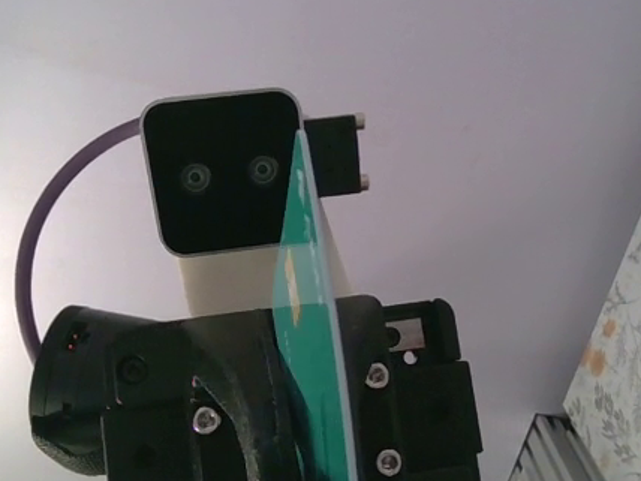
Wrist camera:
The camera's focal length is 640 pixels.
[request] what is distance between the surface at x=223, y=206 and the surface at x=450, y=382
In cm, please.
[reply] Around 8.2 cm
[request] Under 100 cm from the camera, the surface at x=111, y=246?
[reply] Yes
[request] camera to the surface at x=432, y=262 distance pls
In cm, please.
[reply] Around 71.2 cm
[request] Of the surface at x=450, y=382 and the surface at x=86, y=105, which lies nearer to the camera?
[reply] The surface at x=450, y=382
[request] quick q: the surface at x=581, y=86 farther from cam than the surface at x=171, y=200?
[reply] Yes
[request] Give the depth of the surface at x=223, y=206 relative to the camera. In cm, please.
[reply] Around 17.5 cm
